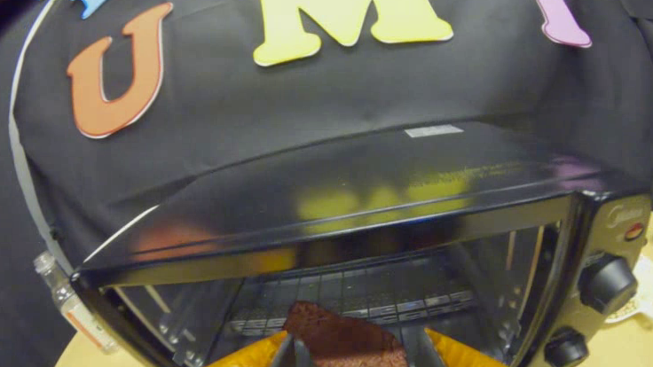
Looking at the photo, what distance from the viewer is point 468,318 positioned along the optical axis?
7.34 inches

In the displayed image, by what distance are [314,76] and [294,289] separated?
0.375m

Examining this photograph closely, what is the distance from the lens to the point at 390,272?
274 mm

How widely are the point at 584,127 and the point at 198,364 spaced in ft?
2.570

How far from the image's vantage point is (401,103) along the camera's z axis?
17.76 inches

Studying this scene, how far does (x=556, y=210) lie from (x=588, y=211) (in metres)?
0.017

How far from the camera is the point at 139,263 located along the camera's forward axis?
101 mm

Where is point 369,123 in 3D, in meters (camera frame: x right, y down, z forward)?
(0.068, -0.115, 0.461)

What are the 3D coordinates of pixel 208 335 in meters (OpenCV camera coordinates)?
(-0.104, 0.138, 0.191)

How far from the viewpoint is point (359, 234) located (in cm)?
8.6

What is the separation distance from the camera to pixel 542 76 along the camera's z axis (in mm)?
408

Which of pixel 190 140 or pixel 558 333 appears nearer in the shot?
pixel 558 333

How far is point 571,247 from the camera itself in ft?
0.286

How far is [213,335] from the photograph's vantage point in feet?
0.640

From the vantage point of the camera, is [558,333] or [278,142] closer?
[558,333]

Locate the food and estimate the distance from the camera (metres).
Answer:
(352, 358), 0.151 metres

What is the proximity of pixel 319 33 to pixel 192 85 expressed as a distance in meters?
0.246

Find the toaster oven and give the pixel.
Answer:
[405,221]

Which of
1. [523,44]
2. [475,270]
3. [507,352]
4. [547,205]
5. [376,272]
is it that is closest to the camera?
[547,205]
